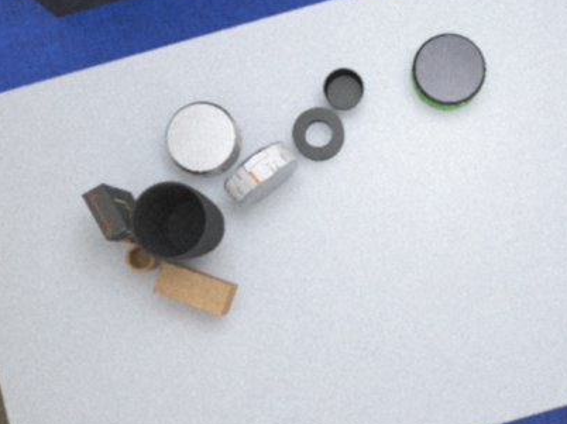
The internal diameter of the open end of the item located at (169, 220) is 0.08 meters.
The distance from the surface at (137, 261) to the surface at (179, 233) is 0.06 meters.
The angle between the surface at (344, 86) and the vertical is 90 degrees.
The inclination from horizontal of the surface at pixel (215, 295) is 0 degrees.
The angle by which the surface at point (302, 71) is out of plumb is 90 degrees.
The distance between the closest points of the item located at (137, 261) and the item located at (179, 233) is 0.01 meters.
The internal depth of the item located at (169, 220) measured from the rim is 0.12 meters.
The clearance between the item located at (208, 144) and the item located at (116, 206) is 0.06 meters.
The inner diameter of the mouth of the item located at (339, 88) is 0.05 meters.
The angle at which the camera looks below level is 83 degrees.
